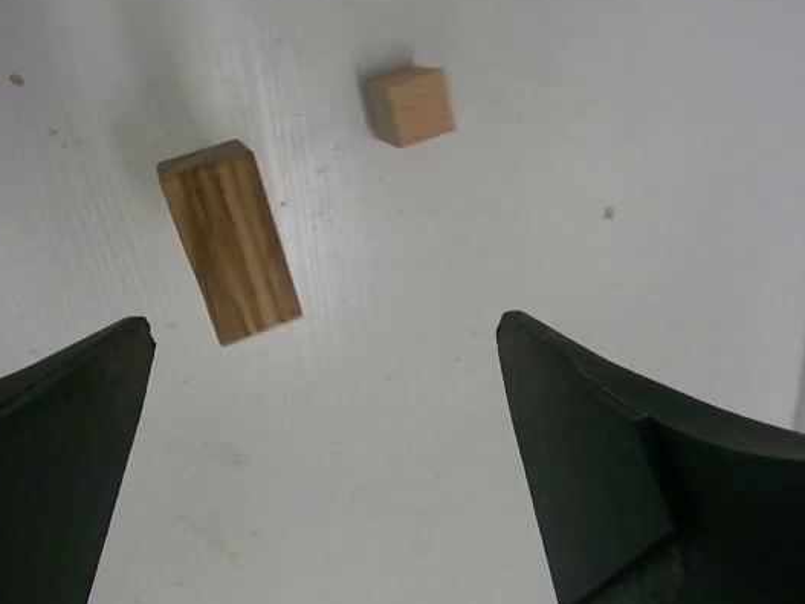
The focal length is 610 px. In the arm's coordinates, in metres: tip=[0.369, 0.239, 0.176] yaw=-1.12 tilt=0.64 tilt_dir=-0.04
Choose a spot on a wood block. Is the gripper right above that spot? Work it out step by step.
Wood block: pixel (211, 185)
Where the gripper would land: (274, 261)
Gap right in the image ≈ -0.018 m
Gap up in the image ≈ 0.027 m
Image right, in the arm's axes = (cos(yaw), sin(yaw)) = (cos(-1.12), sin(-1.12)) = (0.436, -0.900)
Image up, in the arm's axes = (-sin(yaw), cos(yaw)) = (0.900, 0.436)
Move = gap right × image right + gap up × image up = -0.018 × (0.436, -0.900) + 0.027 × (0.900, 0.436) = (0.016, 0.028) m
Target = tip + move = (0.369, 0.239) + (0.016, 0.028) = (0.385, 0.267) m
Distance to move = √(0.016² + 0.028²) = 0.032 m
Lined up (within 0.02 m)? 0.032 ≥ 0.02, so no
